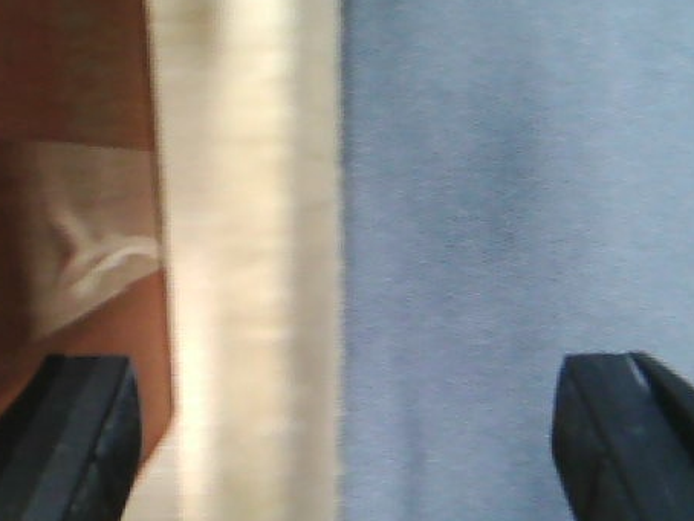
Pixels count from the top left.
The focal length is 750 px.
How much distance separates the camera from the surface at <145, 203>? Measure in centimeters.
Its depth is about 23.6 cm.
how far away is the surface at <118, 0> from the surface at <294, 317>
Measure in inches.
I'd say 4.6 in.
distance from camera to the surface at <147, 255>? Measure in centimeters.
Its depth is about 23.4 cm.
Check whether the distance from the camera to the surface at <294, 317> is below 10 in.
yes
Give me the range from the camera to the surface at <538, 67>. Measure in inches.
Around 10.0 in.
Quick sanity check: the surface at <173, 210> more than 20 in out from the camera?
no
